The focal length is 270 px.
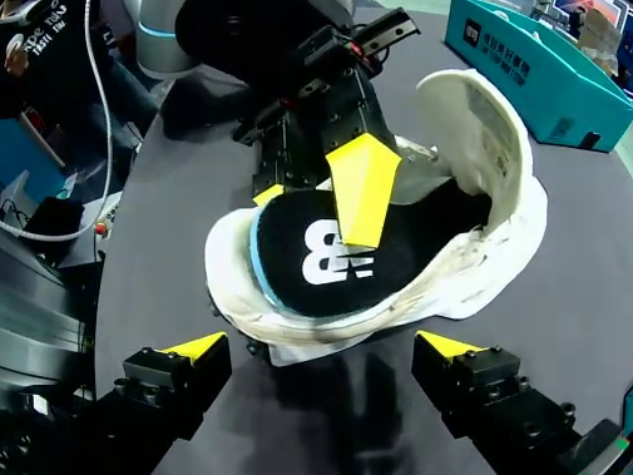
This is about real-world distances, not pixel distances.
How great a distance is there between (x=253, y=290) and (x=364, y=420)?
139 millimetres

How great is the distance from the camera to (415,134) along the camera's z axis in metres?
0.29

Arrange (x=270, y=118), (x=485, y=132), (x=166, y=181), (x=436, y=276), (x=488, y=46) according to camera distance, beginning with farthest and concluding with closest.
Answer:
(x=488, y=46) > (x=166, y=181) > (x=270, y=118) > (x=436, y=276) > (x=485, y=132)

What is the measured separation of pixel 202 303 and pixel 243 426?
4.38 inches

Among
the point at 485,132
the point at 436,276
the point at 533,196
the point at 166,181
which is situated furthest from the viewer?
the point at 166,181

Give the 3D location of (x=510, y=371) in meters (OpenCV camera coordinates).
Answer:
(0.062, 0.043, 0.060)

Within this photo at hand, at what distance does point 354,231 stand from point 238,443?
190mm

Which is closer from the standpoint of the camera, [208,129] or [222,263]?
[222,263]

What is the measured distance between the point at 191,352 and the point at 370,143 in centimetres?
9.9

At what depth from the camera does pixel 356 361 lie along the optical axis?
0.602 feet

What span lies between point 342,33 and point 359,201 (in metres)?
0.10

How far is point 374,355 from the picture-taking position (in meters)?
0.18

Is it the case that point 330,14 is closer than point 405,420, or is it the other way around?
point 330,14

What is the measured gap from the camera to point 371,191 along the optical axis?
97mm

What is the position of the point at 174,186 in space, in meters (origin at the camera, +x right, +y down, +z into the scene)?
(-0.169, -0.062, 0.281)

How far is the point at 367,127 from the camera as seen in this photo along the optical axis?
0.09 m

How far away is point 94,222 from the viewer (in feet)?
1.80

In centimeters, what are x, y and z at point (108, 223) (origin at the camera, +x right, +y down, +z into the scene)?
(-53.0, -3.7, 52.3)

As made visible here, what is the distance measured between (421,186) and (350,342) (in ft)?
0.40

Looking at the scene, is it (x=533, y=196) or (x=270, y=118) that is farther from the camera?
(x=533, y=196)

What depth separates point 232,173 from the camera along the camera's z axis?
11.02 inches

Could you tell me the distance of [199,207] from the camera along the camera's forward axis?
26.2 cm

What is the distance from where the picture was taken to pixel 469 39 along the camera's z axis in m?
0.36
